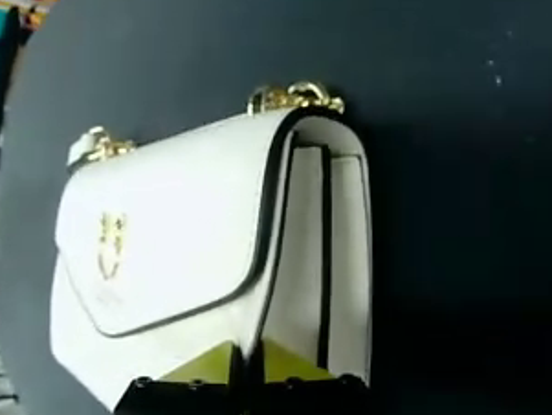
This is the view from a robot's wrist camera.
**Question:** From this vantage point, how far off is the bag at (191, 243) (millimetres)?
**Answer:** ~126 millimetres

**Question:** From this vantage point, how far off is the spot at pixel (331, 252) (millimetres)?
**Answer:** ~131 millimetres

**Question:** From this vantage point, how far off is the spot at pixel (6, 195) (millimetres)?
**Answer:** ~578 millimetres

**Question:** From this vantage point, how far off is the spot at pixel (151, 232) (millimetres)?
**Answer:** ~144 millimetres

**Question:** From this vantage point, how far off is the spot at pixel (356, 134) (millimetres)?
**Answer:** ~137 millimetres

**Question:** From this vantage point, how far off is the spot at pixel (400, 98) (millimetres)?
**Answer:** ~141 millimetres

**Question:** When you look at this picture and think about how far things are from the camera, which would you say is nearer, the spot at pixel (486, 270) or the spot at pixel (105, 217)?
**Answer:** the spot at pixel (486, 270)

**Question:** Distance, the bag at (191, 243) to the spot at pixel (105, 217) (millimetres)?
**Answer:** ~70 millimetres

